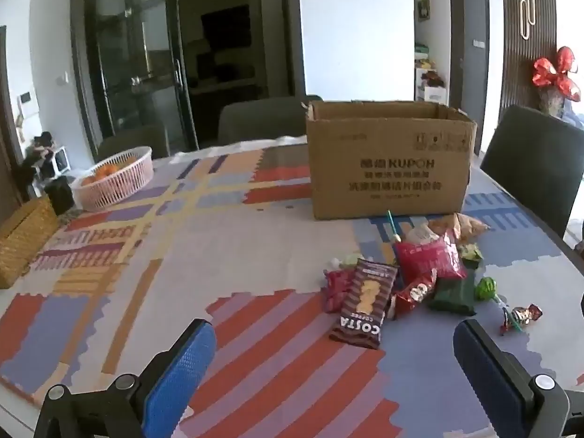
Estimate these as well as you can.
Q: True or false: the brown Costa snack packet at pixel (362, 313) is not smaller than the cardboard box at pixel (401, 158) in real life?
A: false
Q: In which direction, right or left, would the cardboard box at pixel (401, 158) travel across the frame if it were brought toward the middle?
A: left
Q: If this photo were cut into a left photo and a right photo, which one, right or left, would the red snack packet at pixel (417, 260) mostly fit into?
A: right
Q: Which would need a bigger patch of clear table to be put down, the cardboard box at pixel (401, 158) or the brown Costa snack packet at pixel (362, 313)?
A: the cardboard box
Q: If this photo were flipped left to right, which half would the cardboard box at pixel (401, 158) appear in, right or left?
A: left
